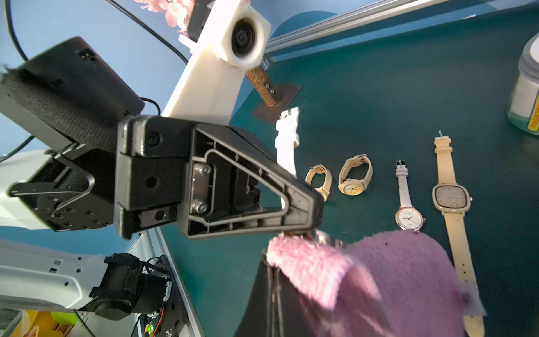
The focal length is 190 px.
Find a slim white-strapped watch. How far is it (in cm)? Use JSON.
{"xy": [351, 186], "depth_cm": 30.7}
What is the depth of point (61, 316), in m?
0.565
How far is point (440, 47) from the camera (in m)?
0.388
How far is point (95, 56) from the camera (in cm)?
13.6
